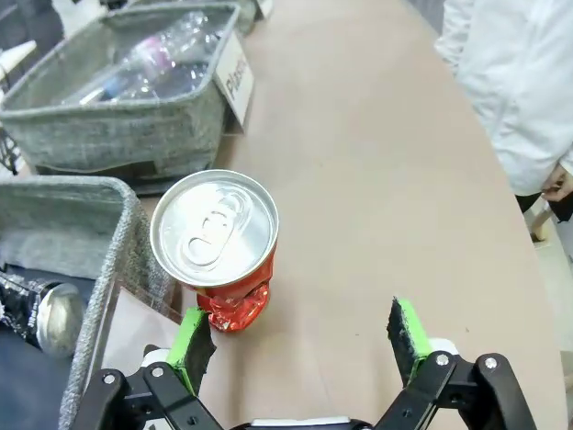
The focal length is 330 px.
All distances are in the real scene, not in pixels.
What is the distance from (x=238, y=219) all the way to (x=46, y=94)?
0.34 meters

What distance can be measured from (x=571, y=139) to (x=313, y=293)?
24.33 inches

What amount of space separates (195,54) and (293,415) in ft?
1.36

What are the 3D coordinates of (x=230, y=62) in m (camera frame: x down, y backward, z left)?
(-0.164, -0.332, 0.060)

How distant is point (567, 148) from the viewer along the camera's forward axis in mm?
484

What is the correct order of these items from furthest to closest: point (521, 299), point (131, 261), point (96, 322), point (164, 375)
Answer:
point (521, 299) → point (131, 261) → point (96, 322) → point (164, 375)

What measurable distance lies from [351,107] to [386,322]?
0.853ft

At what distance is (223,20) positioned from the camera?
0.41 meters

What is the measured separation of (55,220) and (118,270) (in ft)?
0.47

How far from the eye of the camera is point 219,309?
0.628 ft

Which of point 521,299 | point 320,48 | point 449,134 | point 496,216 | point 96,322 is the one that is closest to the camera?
point 96,322

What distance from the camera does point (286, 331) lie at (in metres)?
0.22

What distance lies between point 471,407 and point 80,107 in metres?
0.30

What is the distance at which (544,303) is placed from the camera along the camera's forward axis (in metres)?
0.22

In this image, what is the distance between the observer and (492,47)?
0.52m

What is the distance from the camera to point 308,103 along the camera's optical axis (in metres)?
0.39

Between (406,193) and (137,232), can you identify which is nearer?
(137,232)

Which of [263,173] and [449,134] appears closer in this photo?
[263,173]

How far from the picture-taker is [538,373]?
7.19 inches

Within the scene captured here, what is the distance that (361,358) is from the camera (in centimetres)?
20.5

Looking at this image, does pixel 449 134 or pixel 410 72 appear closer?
pixel 449 134

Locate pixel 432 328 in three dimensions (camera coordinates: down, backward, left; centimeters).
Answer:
(8.1, -21.5, -10.5)

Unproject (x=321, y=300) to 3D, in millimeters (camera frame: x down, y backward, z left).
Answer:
(61, -233, -25)
